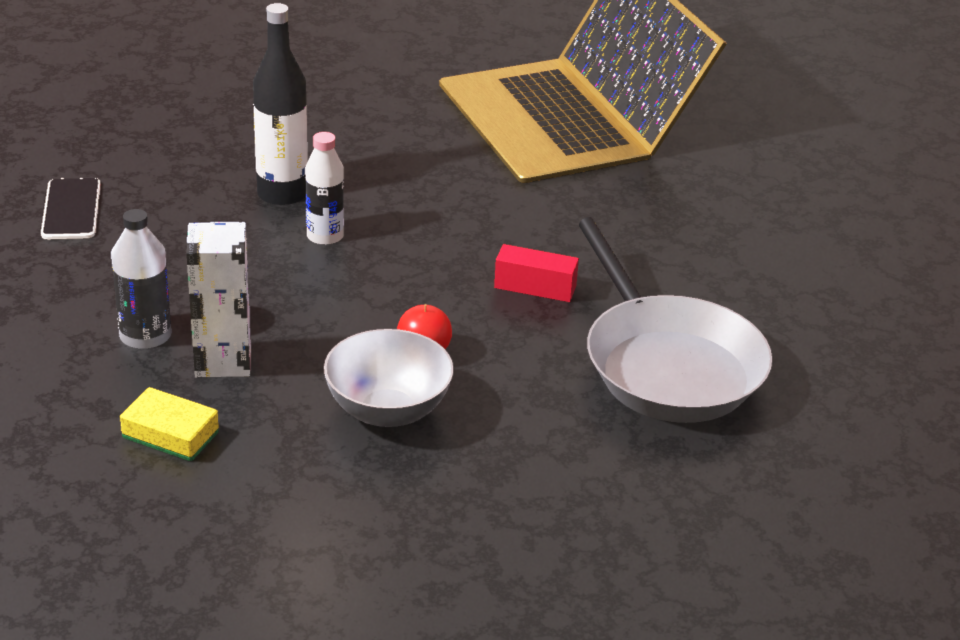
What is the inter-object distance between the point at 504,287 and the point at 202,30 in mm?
915

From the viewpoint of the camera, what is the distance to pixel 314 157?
94.93 inches

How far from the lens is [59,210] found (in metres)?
2.50

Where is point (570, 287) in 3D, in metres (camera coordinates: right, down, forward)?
(0.125, -0.045, 2.373)

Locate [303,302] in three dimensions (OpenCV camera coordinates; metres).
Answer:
(-0.242, -0.024, 2.360)

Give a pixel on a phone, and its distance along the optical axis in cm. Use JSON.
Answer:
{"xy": [71, 208], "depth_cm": 251.0}

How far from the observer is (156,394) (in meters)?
2.13

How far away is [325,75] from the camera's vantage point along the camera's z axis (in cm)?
288.8

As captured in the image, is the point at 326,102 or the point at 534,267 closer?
the point at 534,267

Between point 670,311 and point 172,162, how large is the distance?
82.5 centimetres

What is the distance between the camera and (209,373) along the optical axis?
2214 millimetres

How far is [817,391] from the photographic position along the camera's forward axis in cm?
224.9

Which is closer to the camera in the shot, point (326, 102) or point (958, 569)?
point (958, 569)

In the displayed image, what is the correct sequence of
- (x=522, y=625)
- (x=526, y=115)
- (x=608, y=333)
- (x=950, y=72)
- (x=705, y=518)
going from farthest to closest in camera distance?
1. (x=950, y=72)
2. (x=526, y=115)
3. (x=608, y=333)
4. (x=705, y=518)
5. (x=522, y=625)

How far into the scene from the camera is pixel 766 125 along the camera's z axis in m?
2.81

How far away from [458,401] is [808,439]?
44.5 centimetres

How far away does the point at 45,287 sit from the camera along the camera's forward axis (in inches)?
93.02

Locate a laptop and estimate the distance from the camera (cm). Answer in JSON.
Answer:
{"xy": [593, 91], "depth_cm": 285.3}

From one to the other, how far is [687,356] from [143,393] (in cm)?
71.2
